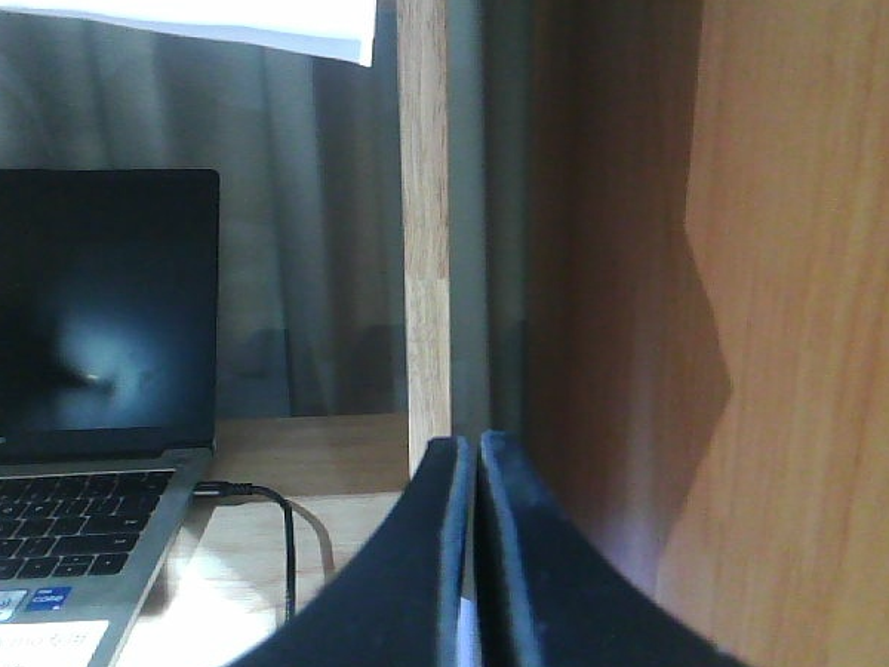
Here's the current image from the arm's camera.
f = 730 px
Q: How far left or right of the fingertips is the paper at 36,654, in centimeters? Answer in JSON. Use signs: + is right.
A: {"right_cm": -20.6}
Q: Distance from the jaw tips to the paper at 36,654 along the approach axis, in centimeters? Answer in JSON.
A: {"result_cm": 16.8}
